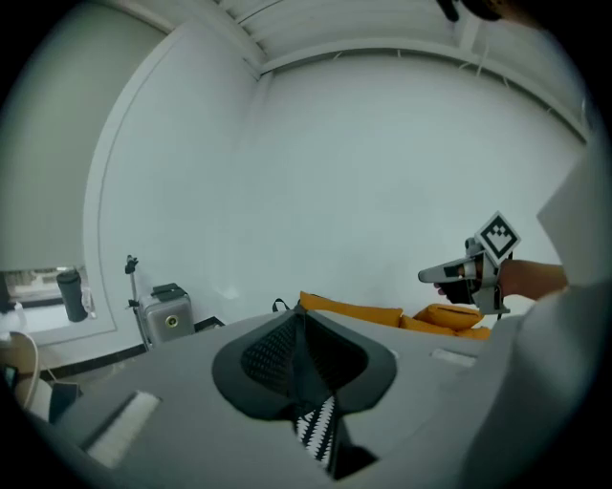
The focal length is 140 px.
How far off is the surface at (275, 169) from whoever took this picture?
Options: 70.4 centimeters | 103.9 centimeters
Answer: 103.9 centimeters
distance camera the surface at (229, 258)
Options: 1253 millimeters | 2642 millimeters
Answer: 1253 millimeters
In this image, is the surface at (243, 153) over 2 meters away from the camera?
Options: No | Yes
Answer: No
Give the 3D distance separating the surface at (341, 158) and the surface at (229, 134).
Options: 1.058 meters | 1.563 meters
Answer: 1.058 meters
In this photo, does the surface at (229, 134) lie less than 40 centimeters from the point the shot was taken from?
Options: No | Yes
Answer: No
